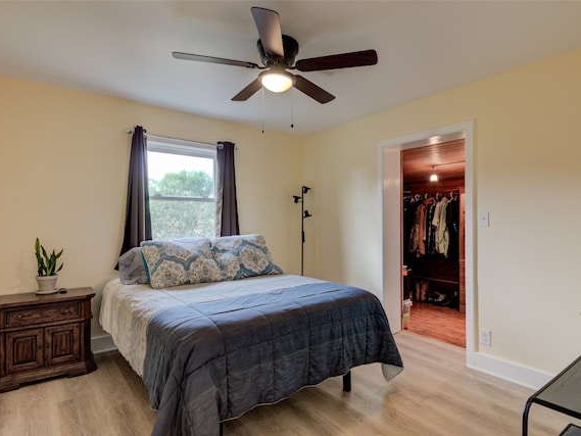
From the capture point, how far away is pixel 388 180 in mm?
3684

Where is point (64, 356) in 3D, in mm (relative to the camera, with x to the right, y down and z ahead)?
(-1832, 1128, 2728)

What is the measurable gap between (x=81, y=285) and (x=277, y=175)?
2.55 metres

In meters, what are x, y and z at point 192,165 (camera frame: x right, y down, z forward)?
(-1.14, -0.61, 3.88)

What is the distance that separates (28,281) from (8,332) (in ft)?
1.81

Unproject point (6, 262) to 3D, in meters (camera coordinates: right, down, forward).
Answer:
(-2.39, 0.38, 2.85)

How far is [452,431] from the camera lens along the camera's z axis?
6.44 feet

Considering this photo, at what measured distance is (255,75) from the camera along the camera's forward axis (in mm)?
2710

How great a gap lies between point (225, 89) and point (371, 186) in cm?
187

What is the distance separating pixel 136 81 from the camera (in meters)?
2.87

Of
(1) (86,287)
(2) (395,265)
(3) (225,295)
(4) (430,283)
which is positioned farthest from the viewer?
(4) (430,283)

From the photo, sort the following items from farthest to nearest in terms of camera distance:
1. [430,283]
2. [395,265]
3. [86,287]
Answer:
[430,283] → [395,265] → [86,287]

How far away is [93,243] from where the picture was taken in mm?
3212

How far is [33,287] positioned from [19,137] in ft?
4.28

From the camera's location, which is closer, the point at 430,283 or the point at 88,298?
the point at 88,298

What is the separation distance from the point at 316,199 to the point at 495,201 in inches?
90.0

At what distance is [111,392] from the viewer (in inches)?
96.9

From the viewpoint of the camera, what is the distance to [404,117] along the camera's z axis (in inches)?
134

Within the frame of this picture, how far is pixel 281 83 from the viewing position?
2127 mm

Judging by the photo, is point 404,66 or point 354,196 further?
point 354,196

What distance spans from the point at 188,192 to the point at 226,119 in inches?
38.6

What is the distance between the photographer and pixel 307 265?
4640 millimetres

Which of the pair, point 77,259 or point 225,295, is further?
point 77,259
